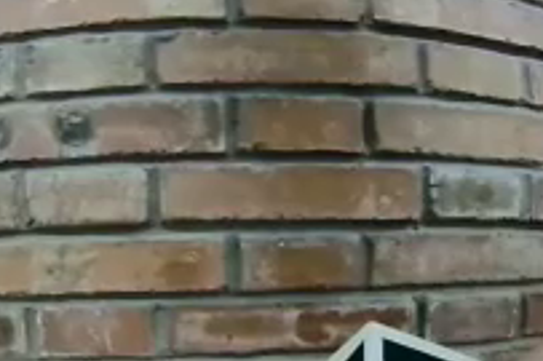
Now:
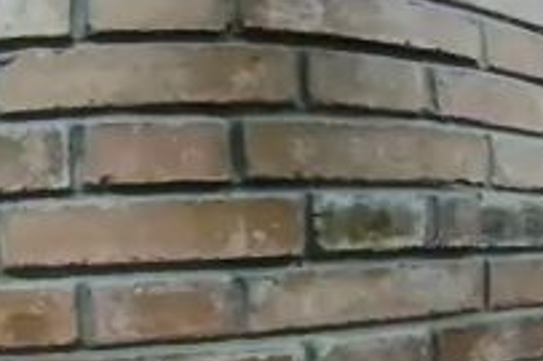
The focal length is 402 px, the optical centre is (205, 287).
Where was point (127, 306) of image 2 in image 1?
[270, 258]
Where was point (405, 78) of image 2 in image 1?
[505, 71]
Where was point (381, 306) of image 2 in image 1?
[481, 269]
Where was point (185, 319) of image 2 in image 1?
[319, 271]
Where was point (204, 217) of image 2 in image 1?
[340, 183]
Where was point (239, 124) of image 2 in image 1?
[371, 104]
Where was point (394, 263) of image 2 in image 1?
[494, 231]
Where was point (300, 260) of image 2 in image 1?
[418, 224]
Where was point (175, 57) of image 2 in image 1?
[317, 43]
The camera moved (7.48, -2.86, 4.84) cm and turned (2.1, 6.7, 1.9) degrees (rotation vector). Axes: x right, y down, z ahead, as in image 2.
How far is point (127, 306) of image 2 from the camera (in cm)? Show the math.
Same point in image 1: (270, 258)
Lens distortion: small
Without the rotation = (270, 258) rotated by (-2.1, -6.7, -1.9) degrees = (222, 272)
Disparity in x = 222 - 127 = 95 px
Pixels from centre = 222 - 205 = 17 px
Depth = (focal length · move right - pixels from centre · move ahead) / disparity = (402 · 7.48 - 17 · 4.84) / 95 = (3006.96 - 82.28) / 95 = 2924.68 / 95 = 30.8 cm
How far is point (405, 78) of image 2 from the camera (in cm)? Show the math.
Same point in image 1: (505, 71)
Lens distortion: too large to triangulate
Estimated depth ≈ 30.2 cm
